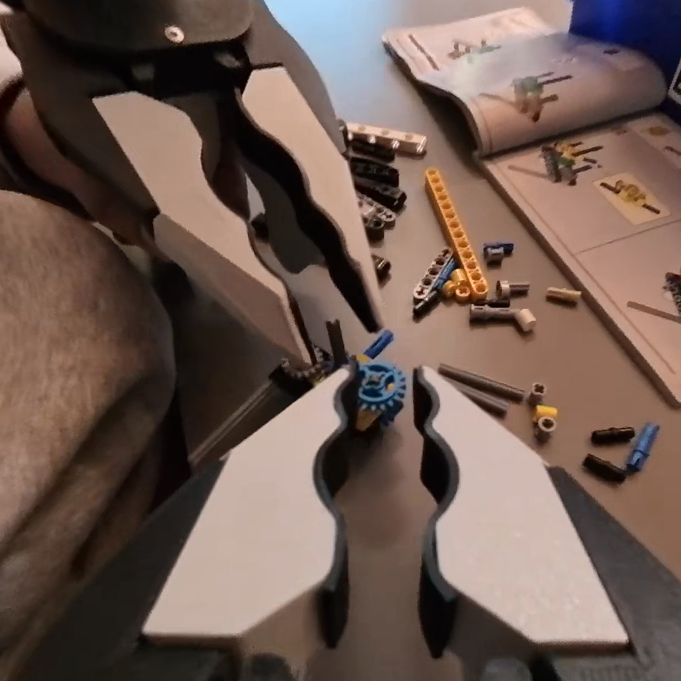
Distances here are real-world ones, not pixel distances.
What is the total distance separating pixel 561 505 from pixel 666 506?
0.125m

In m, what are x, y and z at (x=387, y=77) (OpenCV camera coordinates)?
(0.040, -0.190, 0.389)

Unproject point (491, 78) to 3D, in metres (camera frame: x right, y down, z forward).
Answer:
(0.103, -0.165, 0.331)

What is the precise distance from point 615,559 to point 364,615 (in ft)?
0.372

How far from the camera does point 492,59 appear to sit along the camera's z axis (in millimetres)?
360

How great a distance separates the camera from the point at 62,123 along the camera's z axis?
0.528 ft

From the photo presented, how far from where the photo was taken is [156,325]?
0.686 feet

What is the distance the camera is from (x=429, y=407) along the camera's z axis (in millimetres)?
117

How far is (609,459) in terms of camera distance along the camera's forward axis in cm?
17.7

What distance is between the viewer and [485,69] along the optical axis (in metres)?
0.346

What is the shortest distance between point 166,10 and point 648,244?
0.233m

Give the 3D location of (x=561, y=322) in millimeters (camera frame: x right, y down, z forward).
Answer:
(109, -7, 224)

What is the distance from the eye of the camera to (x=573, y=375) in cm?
20.4

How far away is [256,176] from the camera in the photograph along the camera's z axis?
20.9cm

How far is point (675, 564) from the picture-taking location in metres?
0.148
